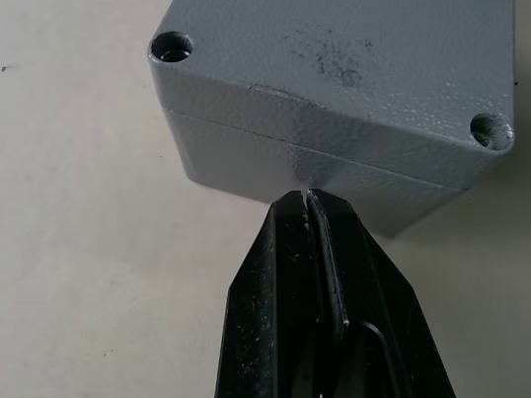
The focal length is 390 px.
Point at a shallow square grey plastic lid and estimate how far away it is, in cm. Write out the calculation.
Location: (354, 48)
Edge pixels: (151, 62), (512, 62)
Size in pixels = 512 - 151 = 361 px
Actual size ≈ 7.4 cm
Distance from the camera = focal length × actual size / size in pixels = 390 × 7.4 / 361 = 8.0 cm
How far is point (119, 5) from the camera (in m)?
0.153
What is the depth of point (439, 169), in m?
0.079
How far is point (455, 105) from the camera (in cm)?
7.5
